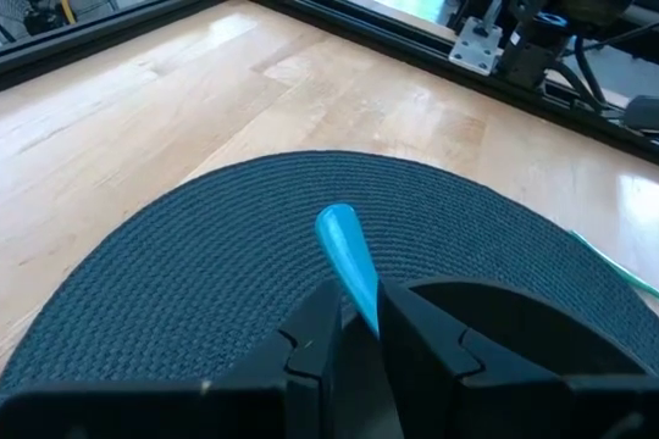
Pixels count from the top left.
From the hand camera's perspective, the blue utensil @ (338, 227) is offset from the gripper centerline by 1 centimeter up.
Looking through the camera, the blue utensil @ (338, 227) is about 13 centimeters away.
